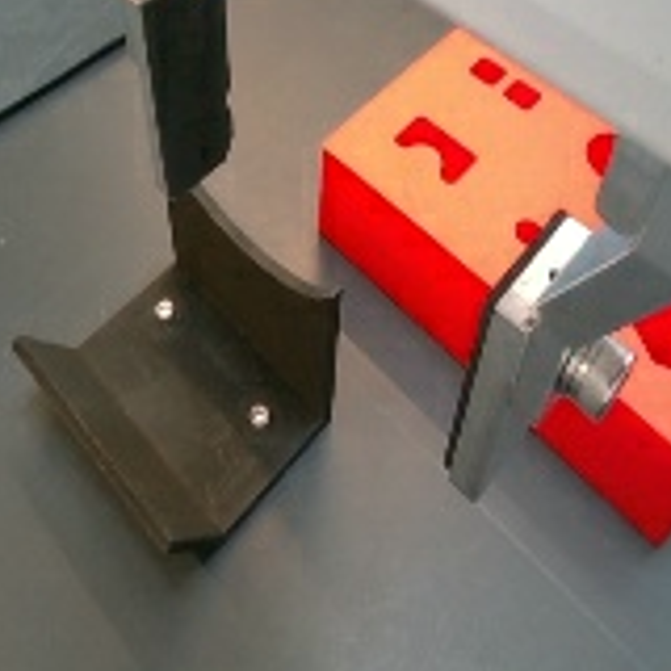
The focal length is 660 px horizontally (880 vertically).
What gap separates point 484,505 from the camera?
0.325m

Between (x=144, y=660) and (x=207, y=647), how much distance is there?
28mm

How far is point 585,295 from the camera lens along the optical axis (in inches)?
4.06

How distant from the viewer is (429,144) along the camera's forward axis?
1.294ft

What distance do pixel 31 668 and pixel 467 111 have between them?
1.050ft

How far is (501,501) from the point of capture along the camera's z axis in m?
0.327

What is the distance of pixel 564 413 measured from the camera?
32.8 cm

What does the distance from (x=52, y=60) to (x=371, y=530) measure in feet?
1.112

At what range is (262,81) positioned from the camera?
0.483m

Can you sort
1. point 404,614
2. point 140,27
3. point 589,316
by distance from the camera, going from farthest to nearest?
point 404,614
point 140,27
point 589,316

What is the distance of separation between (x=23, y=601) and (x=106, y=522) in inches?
1.81

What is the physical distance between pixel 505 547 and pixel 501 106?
195 mm

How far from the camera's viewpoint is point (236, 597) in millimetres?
292

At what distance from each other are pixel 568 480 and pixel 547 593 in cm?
5.1

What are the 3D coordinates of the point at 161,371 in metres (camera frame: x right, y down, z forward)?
(-0.093, 0.014, 0.343)

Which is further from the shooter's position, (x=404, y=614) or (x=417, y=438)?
(x=417, y=438)

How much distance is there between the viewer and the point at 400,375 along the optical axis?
36.1cm

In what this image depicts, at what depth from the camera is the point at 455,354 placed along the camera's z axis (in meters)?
0.366

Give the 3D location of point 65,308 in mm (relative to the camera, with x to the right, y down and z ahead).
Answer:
(-156, -12, 369)

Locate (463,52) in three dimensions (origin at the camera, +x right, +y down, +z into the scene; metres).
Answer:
(0.078, -0.130, 0.423)

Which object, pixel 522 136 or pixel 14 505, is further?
pixel 522 136

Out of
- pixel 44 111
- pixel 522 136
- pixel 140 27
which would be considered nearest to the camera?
pixel 140 27

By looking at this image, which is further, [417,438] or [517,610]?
[417,438]
